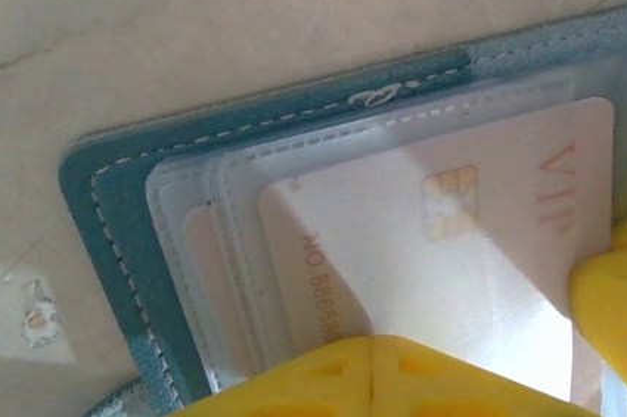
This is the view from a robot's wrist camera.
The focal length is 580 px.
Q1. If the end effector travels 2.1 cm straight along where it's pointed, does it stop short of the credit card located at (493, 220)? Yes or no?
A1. no

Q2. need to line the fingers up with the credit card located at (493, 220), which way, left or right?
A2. right

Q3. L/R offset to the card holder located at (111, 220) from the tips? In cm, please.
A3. left: 3.4

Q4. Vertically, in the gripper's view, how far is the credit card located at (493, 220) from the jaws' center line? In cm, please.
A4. up: 2.2

